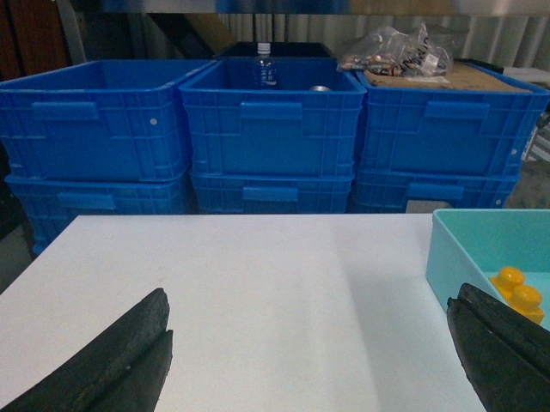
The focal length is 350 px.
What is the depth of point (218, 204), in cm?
68.2
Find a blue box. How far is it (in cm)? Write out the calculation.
Position in the image: (289, 130)
Edge pixels: (189, 118), (357, 118)
Size in the image = 357 − 189 = 168 px
Actual size ≈ 28.6 cm
Depth = focal length × actual size / size in the image = 350 × 28.6 / 168 = 59.6 cm
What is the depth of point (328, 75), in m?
0.915
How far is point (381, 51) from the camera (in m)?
0.762
